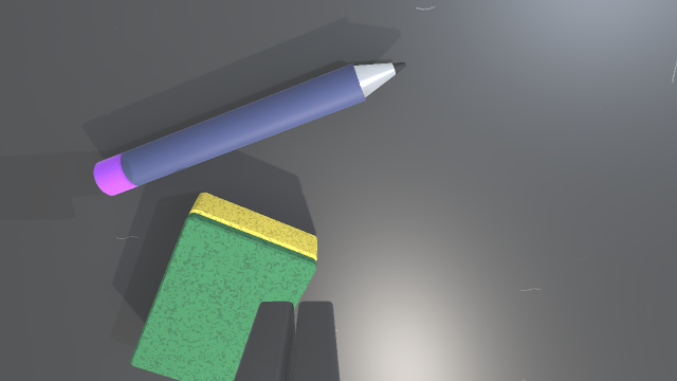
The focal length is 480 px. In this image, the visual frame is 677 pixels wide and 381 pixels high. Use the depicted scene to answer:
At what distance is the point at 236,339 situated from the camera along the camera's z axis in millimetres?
237

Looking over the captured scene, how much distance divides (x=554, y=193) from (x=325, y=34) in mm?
133

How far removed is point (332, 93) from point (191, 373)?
159 millimetres

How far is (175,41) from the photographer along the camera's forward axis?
0.201m

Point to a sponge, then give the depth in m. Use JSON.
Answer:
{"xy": [220, 289], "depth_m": 0.224}

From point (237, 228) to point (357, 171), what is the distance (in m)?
0.061

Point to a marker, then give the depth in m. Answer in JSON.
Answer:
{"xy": [242, 126], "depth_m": 0.201}

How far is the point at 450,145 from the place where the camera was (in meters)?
0.223

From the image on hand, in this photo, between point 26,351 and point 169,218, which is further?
point 26,351

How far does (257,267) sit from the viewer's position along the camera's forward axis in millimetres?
219

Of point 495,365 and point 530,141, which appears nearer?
point 530,141

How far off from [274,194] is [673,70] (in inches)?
7.31

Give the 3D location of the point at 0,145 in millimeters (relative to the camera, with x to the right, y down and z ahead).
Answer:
(-153, -20, 219)

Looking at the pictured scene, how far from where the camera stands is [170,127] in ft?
0.712

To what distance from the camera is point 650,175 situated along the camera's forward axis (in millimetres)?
232

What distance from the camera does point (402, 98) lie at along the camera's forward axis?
213mm

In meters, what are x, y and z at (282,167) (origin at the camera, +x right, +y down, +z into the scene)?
(-0.026, -0.011, 0.227)

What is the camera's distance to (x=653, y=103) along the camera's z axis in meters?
0.216

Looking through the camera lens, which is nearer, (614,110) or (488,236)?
(614,110)
